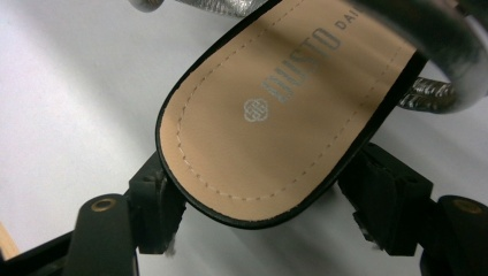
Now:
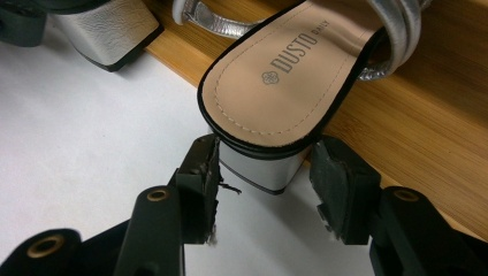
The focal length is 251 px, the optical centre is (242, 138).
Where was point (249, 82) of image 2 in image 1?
moved
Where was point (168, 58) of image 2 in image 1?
out of view
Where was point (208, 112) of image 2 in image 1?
moved
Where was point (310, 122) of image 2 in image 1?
moved
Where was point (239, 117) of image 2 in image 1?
moved
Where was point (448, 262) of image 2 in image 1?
on the gripper
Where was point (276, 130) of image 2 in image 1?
moved
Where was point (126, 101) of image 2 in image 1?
out of view
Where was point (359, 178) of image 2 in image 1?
on the gripper
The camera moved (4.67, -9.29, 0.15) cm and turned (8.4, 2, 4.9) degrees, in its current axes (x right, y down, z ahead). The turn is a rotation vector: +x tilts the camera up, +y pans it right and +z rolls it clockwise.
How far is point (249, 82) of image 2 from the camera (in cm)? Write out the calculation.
Match in image 1: it moved, so can't triangulate
Estimated depth ≈ 8.4 cm
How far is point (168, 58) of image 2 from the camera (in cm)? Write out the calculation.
Match in image 1: out of view, so can't triangulate
Estimated depth ≈ 16.9 cm
